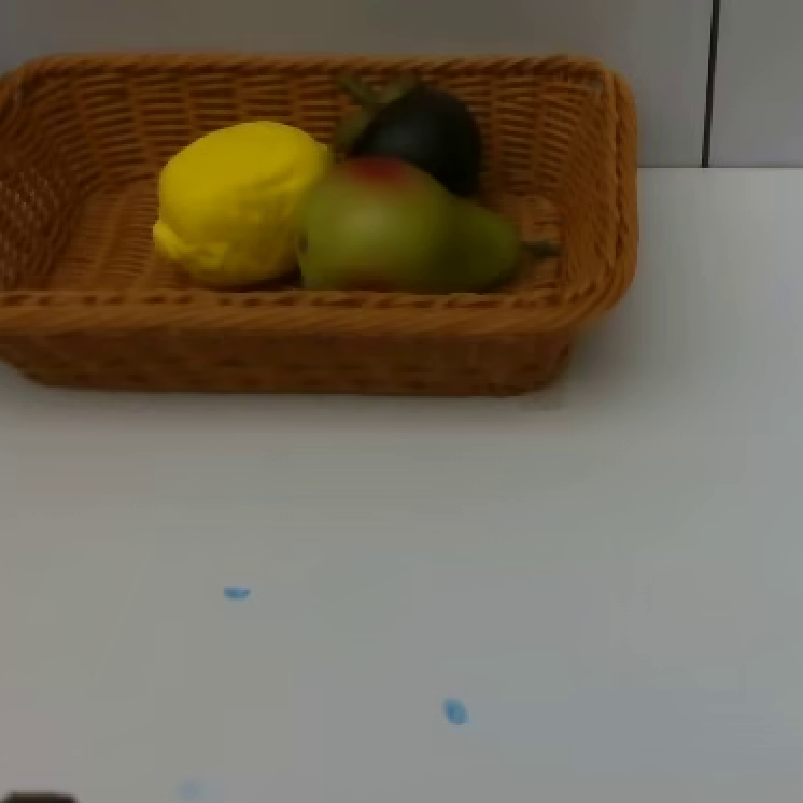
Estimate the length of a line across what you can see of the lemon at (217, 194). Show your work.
Real span: about 5.9 cm
Endpoints: (160, 173), (297, 224)
Span in the image = sqrt((297 - 160)^2 + (224 - 173)^2) = 146 px
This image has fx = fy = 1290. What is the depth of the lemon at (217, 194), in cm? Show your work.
Distance from the camera = focal length * real span / span in the image = 1290 * 5.9 / 146 = 52.1 cm
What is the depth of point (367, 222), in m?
0.508
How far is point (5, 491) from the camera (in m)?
0.520
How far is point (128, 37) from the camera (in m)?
0.630
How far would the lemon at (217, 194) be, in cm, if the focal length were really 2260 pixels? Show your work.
Distance from the camera = focal length * real span / span in the image = 2260 * 5.9 / 146 = 91.3 cm
